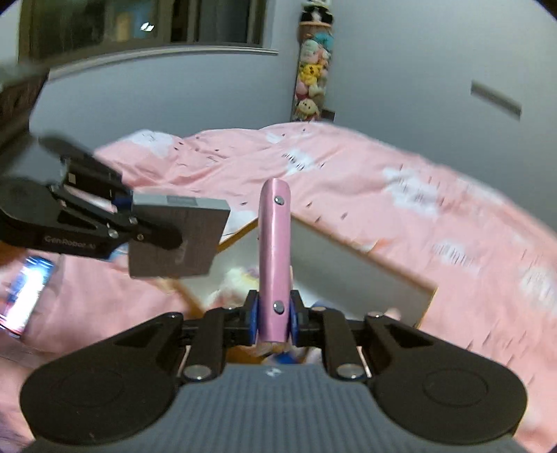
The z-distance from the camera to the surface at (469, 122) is 135.0 cm.
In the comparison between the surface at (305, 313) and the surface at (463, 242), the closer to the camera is the surface at (305, 313).
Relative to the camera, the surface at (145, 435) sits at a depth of 3.3 cm.
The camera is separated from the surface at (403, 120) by 171.1 cm.
